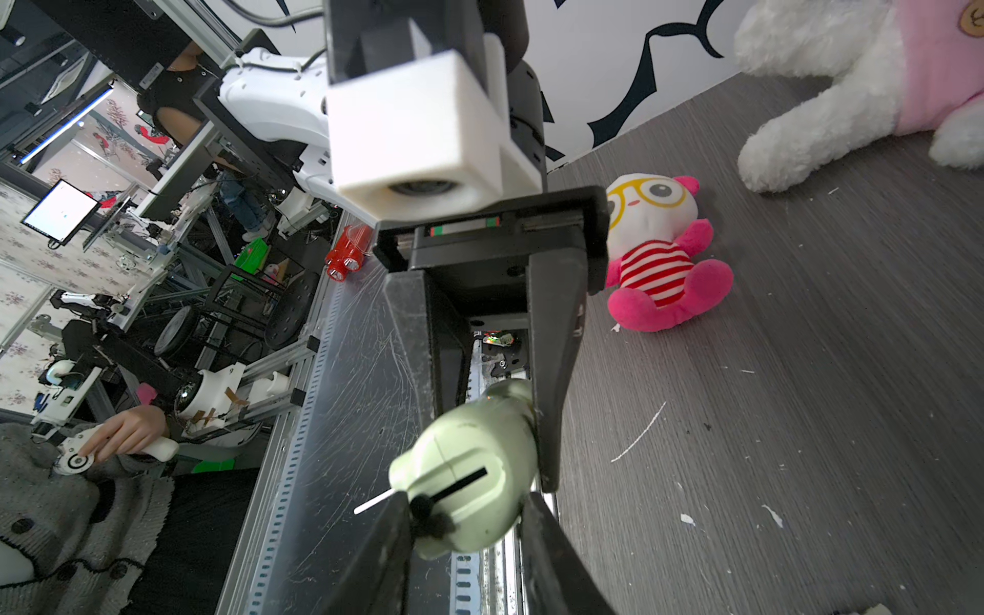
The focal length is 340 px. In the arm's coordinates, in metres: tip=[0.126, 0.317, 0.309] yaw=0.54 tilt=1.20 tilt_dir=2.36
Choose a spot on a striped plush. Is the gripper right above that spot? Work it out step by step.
Striped plush: pixel (661, 254)
Where the gripper would land: (476, 506)
Error right in the image ≈ 0.087 m
Error up in the image ≈ 0.243 m
Image right, in the arm's axes = (cos(yaw), sin(yaw)) = (cos(0.54), sin(0.54)) = (0.858, 0.514)
Image up, in the arm's axes = (-sin(yaw), cos(yaw)) = (-0.514, 0.858)
Move = error right × image right + error up × image up = 0.087 × (0.858, 0.514) + 0.243 × (-0.514, 0.858) = (-0.050, 0.253) m
Target = tip + move = (0.126, 0.317) + (-0.050, 0.253) = (0.076, 0.570) m
Length of the move = √((-0.050)² + 0.253²) = 0.258 m
Lined up (within 0.02 m)? 0.258 ≥ 0.02, so no
